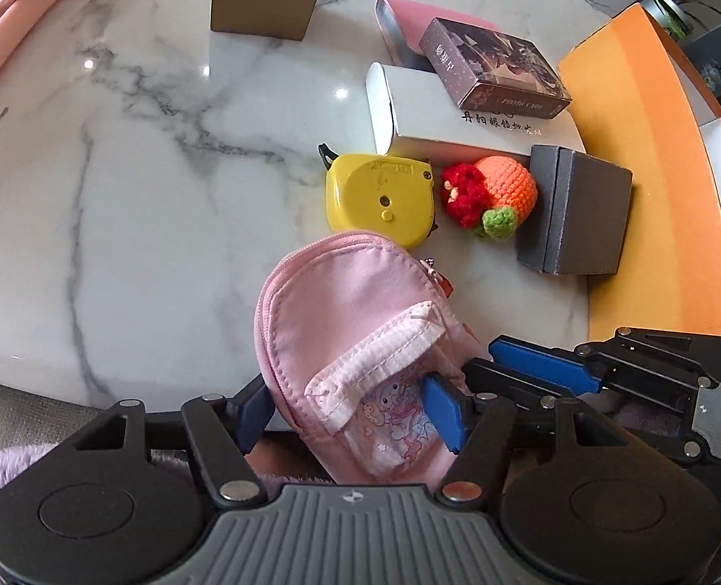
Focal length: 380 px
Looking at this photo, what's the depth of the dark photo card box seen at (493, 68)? 6.3 inches
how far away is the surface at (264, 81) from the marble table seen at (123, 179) 3.5 inches
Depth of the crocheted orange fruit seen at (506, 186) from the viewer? 6.7 inches
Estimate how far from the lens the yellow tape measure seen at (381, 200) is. 6.5 inches
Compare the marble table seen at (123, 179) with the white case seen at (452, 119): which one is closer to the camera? the marble table
